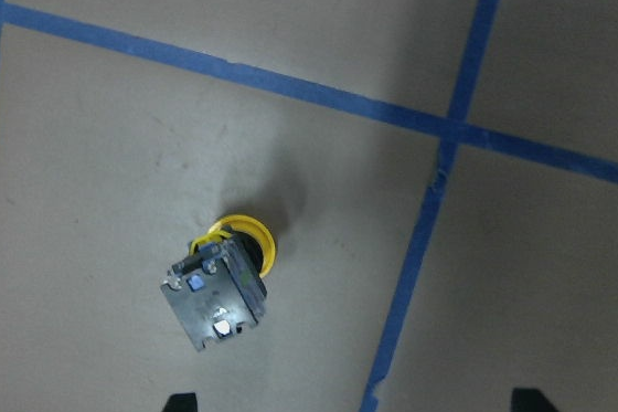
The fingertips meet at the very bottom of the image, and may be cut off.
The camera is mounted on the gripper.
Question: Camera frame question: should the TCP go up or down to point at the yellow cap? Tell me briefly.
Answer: Up, in the camera frame.

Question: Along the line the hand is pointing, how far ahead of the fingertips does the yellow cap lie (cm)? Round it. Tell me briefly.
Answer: About 12 cm.

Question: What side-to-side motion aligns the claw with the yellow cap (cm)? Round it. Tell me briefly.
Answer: From here, 4 cm to the left.

